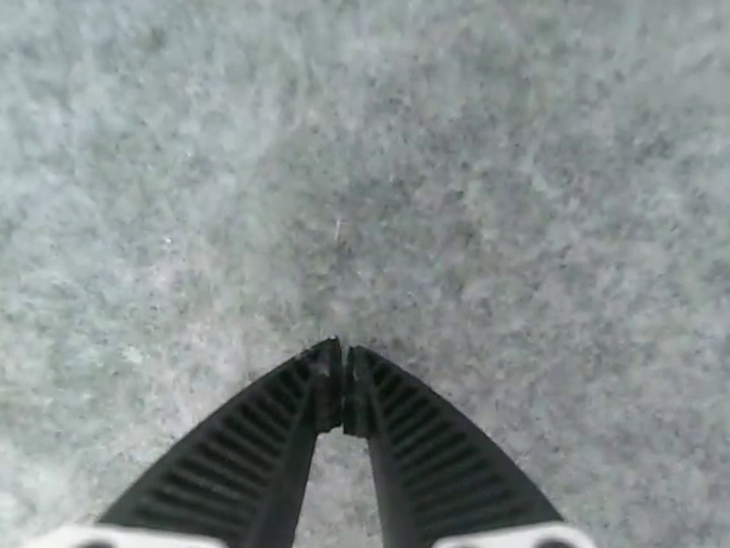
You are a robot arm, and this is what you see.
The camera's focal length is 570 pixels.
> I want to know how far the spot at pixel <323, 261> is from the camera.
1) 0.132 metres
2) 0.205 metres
1
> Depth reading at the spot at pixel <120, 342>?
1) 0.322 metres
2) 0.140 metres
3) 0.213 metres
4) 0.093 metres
2
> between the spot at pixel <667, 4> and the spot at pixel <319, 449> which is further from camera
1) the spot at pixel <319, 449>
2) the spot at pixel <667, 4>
1
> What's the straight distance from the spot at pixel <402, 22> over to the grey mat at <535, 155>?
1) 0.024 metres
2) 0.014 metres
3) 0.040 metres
3
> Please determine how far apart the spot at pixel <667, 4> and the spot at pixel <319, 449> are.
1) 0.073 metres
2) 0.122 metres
2
